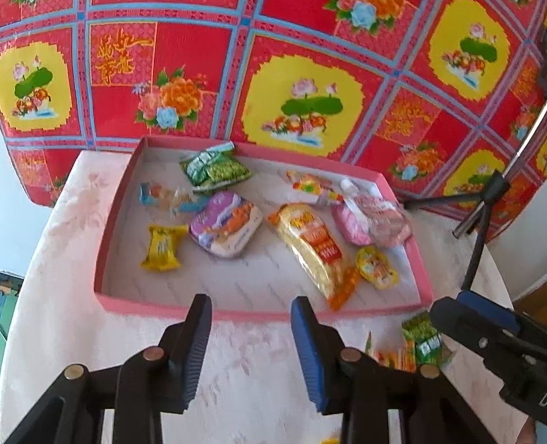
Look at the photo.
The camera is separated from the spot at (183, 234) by 0.207 m.
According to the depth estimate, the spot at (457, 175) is 0.321 m from the camera.
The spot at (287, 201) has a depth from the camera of 0.280 m.
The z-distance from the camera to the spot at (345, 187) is 0.308 m.
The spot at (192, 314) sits 0.097 m from the camera.
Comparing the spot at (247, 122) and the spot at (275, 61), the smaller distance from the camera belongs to the spot at (275, 61).
